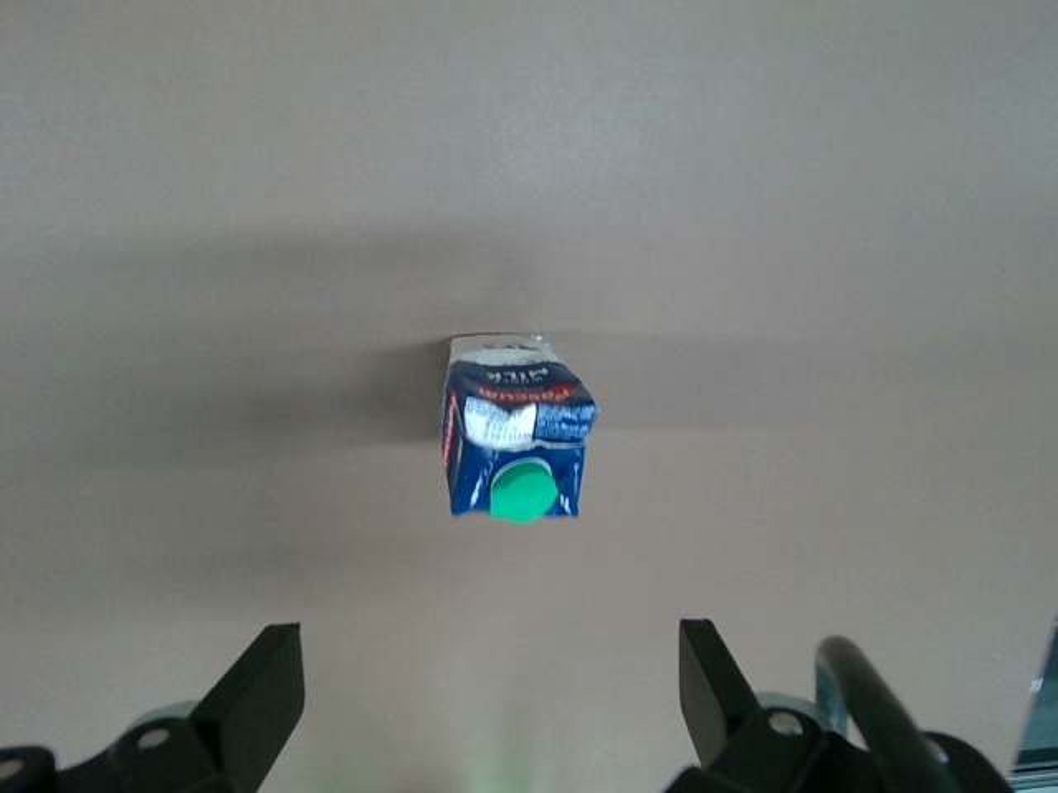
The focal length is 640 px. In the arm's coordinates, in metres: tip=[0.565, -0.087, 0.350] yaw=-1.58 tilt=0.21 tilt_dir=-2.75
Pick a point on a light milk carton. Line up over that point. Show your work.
Light milk carton: at (516, 436)
Spot straight below the gripper: (481, 430)
Gap right in the image ≈ 0.017 m
Gap up in the image ≈ -0.004 m
Image right, in the arm's axes = (cos(yaw), sin(yaw)) = (cos(-1.58), sin(-1.58)) = (-0.009, -1.000)
Image up, in the arm's axes = (-sin(yaw), cos(yaw)) = (1.000, -0.009)
Move = gap right · image right + gap up · image up = 0.017 · (-0.009, -1.000) + (-0.004) · (1.000, -0.009) = (-0.004, -0.017) m
Target = tip + move = (0.565, -0.087) + (-0.004, -0.017) = (0.561, -0.104) m
Length of the move = √((-0.004)² + (-0.017)²) = 0.017 m
Already lined up (within 0.02 m)? 0.017 < 0.02, so yes
